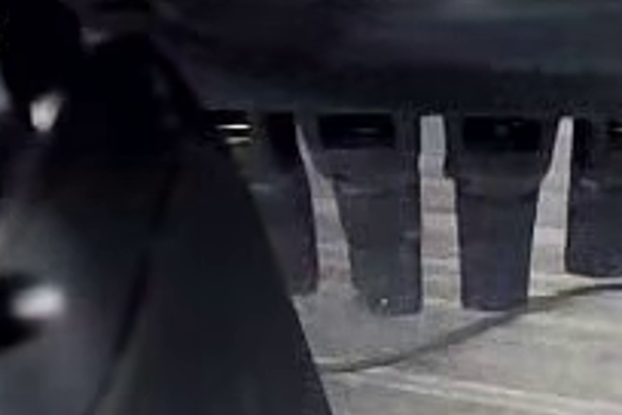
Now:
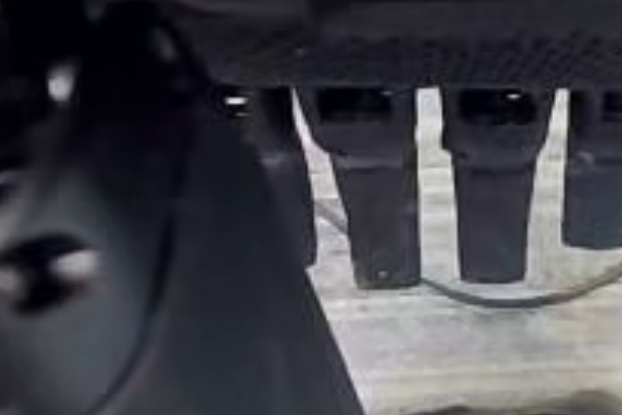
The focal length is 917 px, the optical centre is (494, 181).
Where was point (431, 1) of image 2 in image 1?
on the gripper
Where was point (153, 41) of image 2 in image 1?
on the gripper
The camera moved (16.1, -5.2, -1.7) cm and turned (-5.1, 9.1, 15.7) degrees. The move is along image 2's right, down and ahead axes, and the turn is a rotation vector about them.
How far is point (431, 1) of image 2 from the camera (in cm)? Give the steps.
Match in image 1: it moves with the camera, so can't triangulate
Estimated depth ≈ 6.9 cm
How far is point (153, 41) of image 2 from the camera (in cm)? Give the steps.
Match in image 1: it moves with the camera, so can't triangulate
Estimated depth ≈ 6.8 cm
